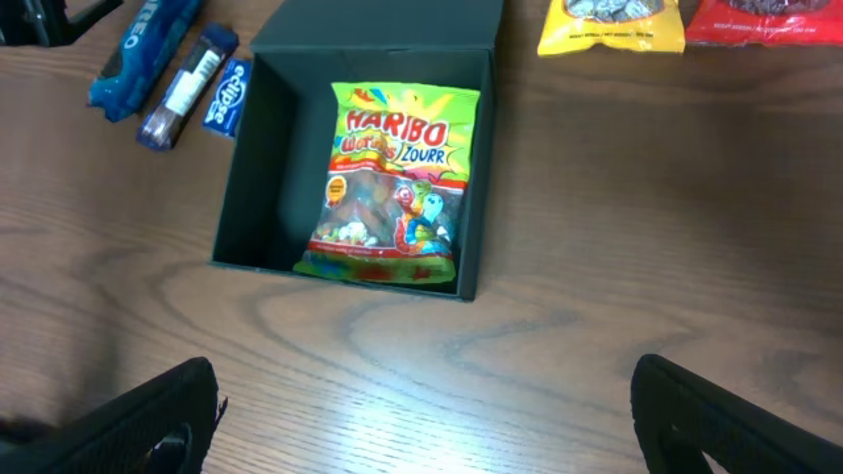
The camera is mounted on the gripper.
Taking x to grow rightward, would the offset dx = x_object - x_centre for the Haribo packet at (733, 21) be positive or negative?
Positive
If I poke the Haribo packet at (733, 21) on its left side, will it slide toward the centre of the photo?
No
